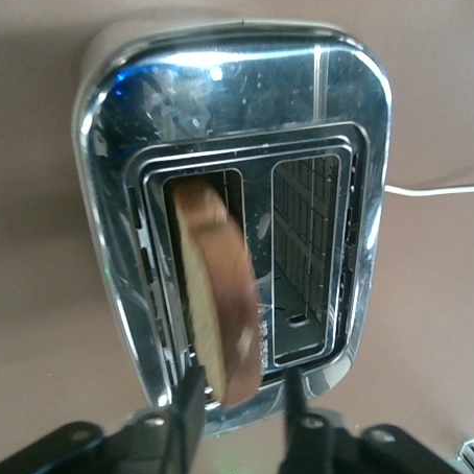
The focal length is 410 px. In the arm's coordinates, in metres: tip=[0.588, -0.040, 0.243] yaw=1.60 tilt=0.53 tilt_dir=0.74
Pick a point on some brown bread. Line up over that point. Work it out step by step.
Brown bread: pixel (218, 295)
Where the gripper would land: (227, 346)
Gap right in the image: about -0.002 m
Gap up in the image: about 0.029 m
Image right, in the arm's axes = (cos(yaw), sin(yaw)) = (cos(1.60), sin(1.60)) = (-0.029, 1.000)
Image up, in the arm's axes = (-sin(yaw), cos(yaw)) = (-1.000, -0.029)
Move = gap right * image right + gap up * image up = -0.002 * (-0.029, 1.000) + 0.029 * (-1.000, -0.029) = (-0.029, -0.003) m
Target = tip + move = (0.588, -0.040) + (-0.029, -0.003) = (0.559, -0.043) m
Distance to move = sqrt((-0.029)^2 + (-0.003)^2) = 0.029 m
Lined up before the move (within 0.02 m)? 0.029 >= 0.02, so no
